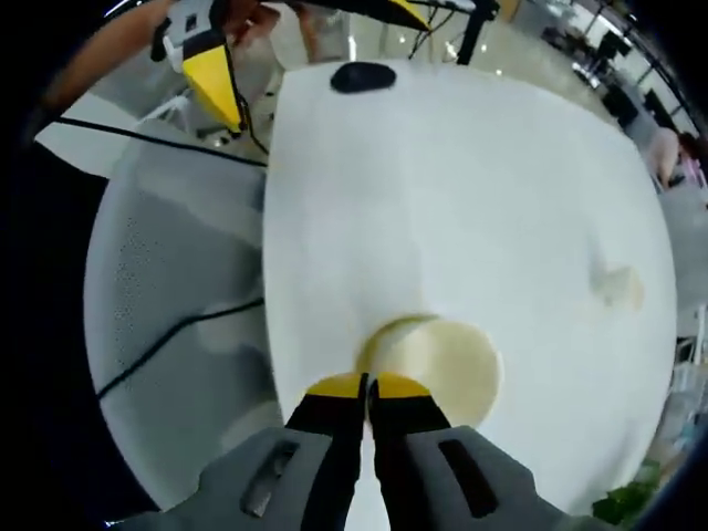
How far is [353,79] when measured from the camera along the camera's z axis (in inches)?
10.27

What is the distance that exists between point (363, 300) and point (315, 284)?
5.0cm

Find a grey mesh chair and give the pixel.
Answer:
(166, 321)

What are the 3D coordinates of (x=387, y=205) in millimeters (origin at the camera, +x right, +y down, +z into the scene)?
(24, -69, 245)

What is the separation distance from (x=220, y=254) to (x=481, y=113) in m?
0.41

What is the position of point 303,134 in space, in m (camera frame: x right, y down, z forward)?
(-0.080, -0.177, 0.263)

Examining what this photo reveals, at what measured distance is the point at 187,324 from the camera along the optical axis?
171mm

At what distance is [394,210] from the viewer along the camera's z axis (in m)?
0.24

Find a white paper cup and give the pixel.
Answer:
(440, 357)

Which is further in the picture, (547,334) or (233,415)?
(547,334)

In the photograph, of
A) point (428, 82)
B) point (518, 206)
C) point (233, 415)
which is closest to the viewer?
point (233, 415)

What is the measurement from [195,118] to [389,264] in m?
0.83

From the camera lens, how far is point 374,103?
0.896 feet

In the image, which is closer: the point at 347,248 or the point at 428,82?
the point at 347,248

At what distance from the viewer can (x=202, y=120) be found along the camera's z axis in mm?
556

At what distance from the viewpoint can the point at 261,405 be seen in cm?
23.2

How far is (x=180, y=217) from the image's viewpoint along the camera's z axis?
16.9 centimetres

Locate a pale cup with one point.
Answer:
(616,287)

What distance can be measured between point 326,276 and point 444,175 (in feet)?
0.58

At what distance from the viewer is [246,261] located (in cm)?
24.8
